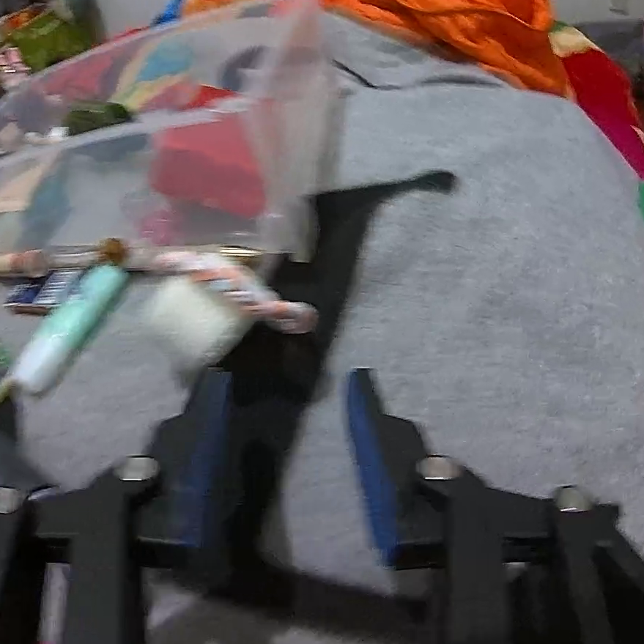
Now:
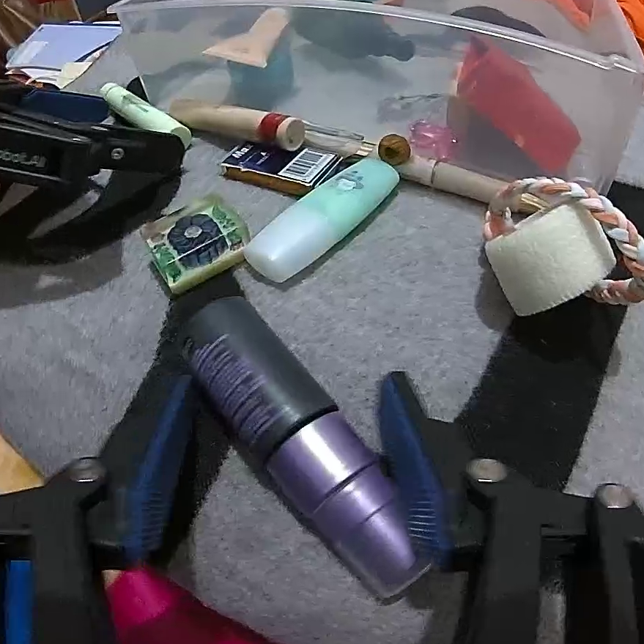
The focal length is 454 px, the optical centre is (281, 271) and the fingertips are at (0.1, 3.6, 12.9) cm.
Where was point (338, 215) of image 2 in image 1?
[68, 329]
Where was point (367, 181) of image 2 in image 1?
[91, 289]
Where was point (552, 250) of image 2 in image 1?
[173, 319]
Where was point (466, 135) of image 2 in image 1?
[181, 211]
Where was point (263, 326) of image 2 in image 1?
[13, 437]
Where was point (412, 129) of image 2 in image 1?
[144, 220]
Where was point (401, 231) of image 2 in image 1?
[126, 322]
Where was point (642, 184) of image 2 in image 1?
[370, 182]
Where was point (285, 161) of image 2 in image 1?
[42, 286]
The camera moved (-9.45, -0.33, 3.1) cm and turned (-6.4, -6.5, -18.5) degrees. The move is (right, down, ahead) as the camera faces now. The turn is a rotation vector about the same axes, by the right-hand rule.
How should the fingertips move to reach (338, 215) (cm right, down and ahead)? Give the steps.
Match in image 1: (68, 329)
Lens distortion: too large to triangulate
Depth ≈ 16.3 cm
Right of the camera = (x - centre x) * depth / focal length = (338 - 281) * 16.3 / 454 = 2.0 cm
Down from the camera = (y - centre y) * depth / focal length = (215 - 271) * 16.3 / 454 = -2.0 cm
From the fingertips = (right, down, depth) - fingertips = (2.0, -2.0, 16.3) - (0.1, 3.6, 12.9) = (1.9, -5.6, 3.4) cm
Is that point where the fingertips would close? no
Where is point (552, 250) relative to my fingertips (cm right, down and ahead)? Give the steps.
Match in image 1: (173, 319)
Lens distortion: too large to triangulate
Depth ≈ 11.1 cm
Right of the camera ≈ 7.6 cm
Down from the camera ≈ -0.6 cm
From the fingertips = (right, down, depth) - fingertips = (7.6, -0.6, 11.1) - (0.1, 3.6, 12.9) = (7.5, -4.2, -1.8) cm
Is that point where the fingertips would close? no
